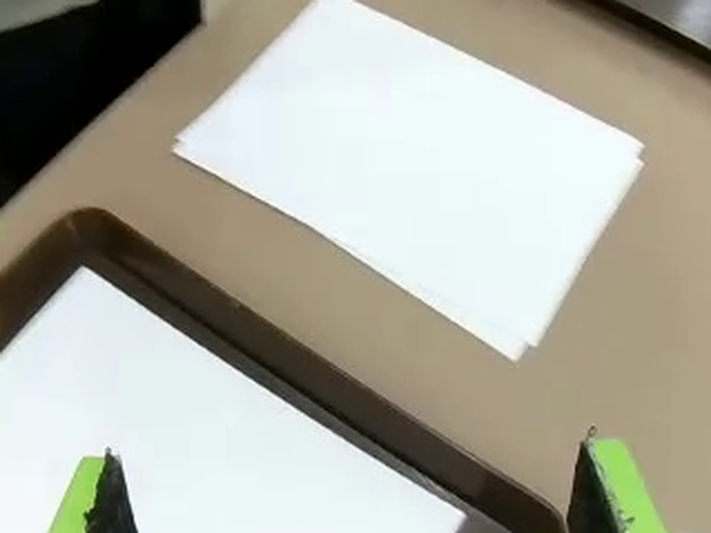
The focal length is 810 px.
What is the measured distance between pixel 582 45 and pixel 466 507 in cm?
41.6

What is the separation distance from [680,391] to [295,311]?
0.877ft

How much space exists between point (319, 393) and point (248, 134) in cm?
21.5

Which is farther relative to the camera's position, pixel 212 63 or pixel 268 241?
pixel 212 63

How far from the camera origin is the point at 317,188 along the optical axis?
57.8cm

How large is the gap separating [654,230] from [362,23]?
11.70 inches

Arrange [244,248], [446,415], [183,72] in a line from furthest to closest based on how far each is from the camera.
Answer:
[183,72] → [244,248] → [446,415]

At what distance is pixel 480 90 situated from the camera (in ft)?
2.084

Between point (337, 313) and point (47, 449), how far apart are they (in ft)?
0.676

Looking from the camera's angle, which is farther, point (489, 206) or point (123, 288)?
point (489, 206)

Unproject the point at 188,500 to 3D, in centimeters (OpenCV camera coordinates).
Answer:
(-9.7, 13.9, 45.5)

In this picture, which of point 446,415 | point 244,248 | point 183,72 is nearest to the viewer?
point 446,415

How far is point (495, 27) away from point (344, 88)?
0.505 feet

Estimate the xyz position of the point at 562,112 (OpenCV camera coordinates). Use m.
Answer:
(0.168, -0.123, 0.630)

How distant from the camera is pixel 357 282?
54.2 centimetres

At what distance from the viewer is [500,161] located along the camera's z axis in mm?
601

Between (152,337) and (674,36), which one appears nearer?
(152,337)

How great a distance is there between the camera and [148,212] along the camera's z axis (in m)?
0.559

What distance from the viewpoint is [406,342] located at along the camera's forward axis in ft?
1.714

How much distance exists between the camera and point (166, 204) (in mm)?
563

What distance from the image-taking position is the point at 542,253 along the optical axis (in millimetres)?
563

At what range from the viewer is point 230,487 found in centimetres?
46.2

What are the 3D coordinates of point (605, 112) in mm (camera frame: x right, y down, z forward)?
(206, -124, 633)
